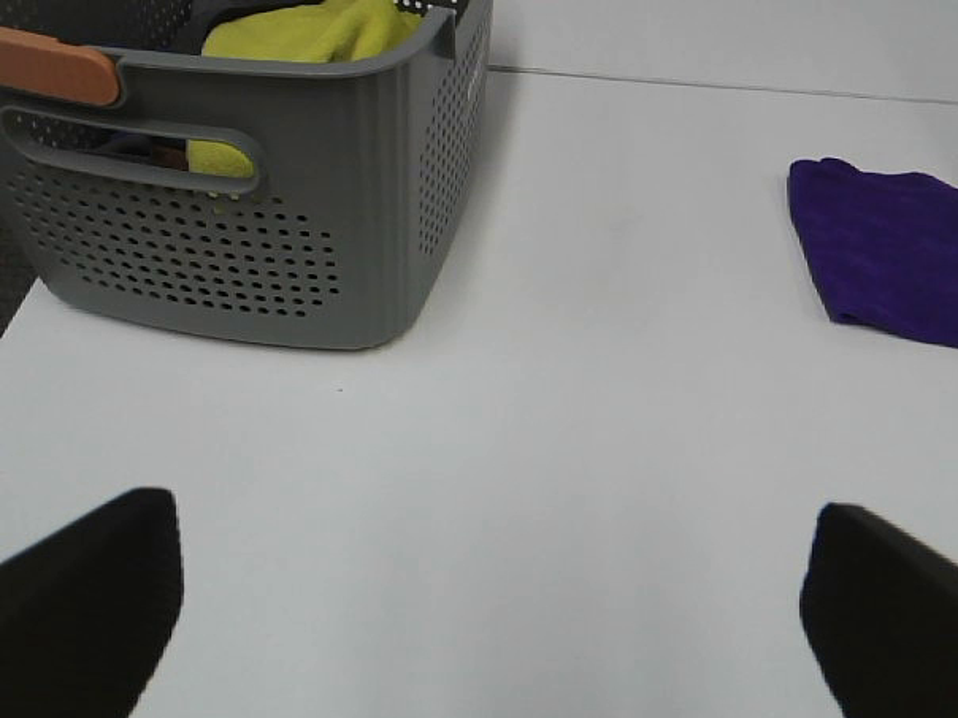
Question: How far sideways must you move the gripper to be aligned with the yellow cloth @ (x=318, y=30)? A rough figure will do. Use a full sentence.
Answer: Seen from the wrist camera, the yellow cloth @ (x=318, y=30) is offset from the fingertips by 11 cm left.

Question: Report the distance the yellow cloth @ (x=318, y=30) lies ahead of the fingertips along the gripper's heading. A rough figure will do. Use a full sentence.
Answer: Along the gripper's pointing direction, the yellow cloth @ (x=318, y=30) lies ahead of the fingertips by 42 cm.

